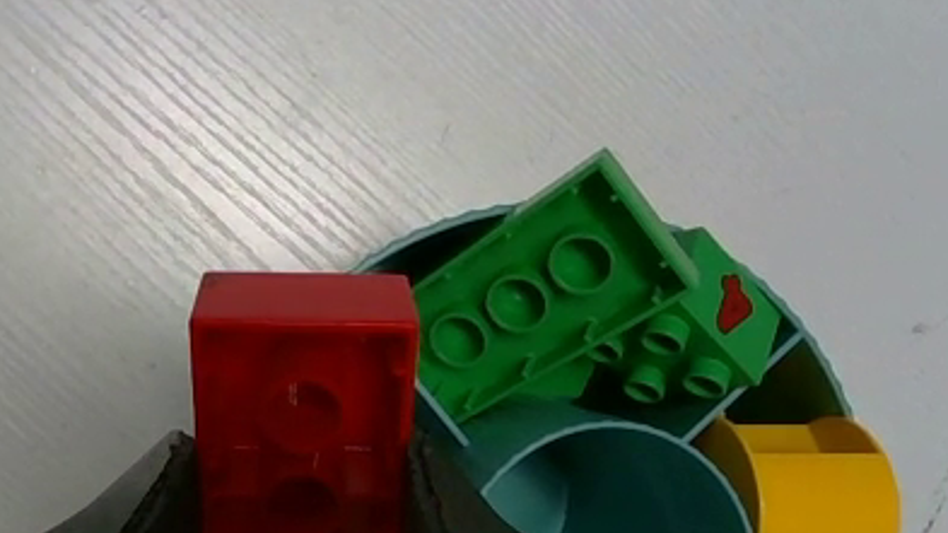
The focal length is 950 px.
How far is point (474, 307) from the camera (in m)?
0.198
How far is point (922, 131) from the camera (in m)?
0.312
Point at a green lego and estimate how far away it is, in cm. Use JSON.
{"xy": [580, 264], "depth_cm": 18.8}
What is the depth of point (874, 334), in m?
0.311
